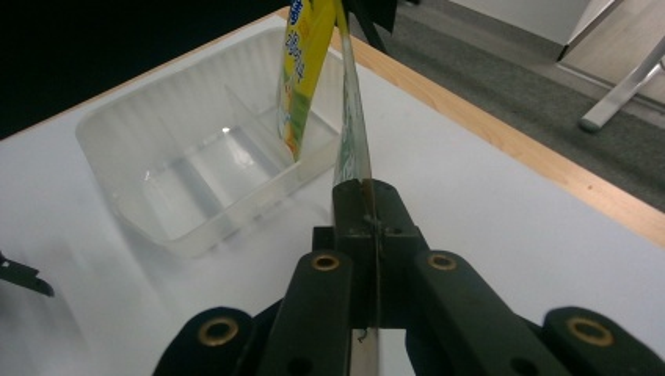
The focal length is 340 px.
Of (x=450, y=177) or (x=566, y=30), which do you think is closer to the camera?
(x=450, y=177)

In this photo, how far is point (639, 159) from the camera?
1.17 m

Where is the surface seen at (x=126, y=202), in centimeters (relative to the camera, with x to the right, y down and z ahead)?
(-19.7, 1.4, 32.6)

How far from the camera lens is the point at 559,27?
1.41 metres

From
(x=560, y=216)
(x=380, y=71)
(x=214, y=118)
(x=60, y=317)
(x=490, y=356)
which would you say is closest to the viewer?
(x=490, y=356)

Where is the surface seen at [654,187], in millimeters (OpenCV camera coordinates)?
(1055, -5, 1103)

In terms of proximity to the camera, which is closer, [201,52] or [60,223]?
[60,223]

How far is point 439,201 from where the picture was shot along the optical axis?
0.34 m

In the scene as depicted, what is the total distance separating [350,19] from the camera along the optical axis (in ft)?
5.24

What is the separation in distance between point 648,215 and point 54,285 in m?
0.58

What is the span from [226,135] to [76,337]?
0.792 ft

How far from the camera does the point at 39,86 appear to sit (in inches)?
42.26

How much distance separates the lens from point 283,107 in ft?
1.04

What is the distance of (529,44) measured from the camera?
59.98 inches

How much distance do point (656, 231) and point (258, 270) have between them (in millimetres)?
387

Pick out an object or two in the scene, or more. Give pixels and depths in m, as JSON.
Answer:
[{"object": "yellow pouch", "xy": [303, 71], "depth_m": 0.263}, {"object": "tray", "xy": [141, 133], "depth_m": 0.344}]

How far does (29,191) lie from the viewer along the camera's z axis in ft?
1.23

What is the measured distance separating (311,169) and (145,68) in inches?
48.43
